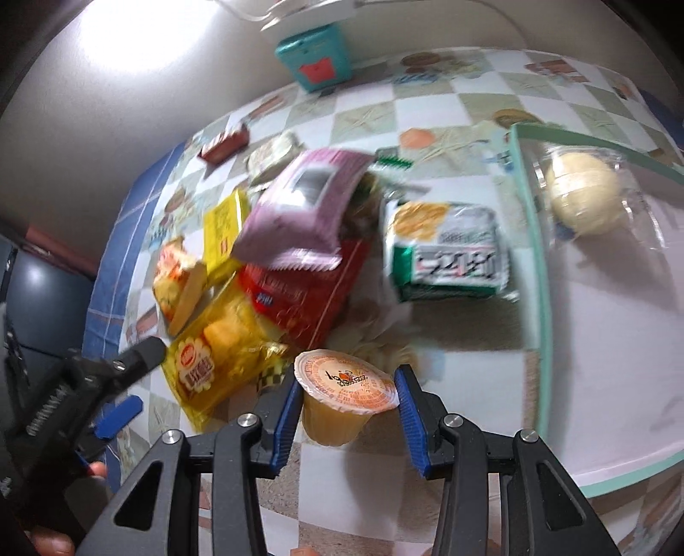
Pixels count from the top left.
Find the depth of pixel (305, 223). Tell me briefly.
Looks like 0.108 metres.
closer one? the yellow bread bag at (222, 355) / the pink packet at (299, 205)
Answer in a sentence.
The closer one is the pink packet.
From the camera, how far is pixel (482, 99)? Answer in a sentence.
I'd say 0.172 metres.
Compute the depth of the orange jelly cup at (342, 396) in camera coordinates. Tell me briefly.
0.091 metres, roughly.
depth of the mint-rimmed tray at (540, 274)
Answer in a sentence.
It's roughly 0.104 metres from the lens.
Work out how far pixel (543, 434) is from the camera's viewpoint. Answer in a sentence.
It's roughly 0.082 metres from the lens.
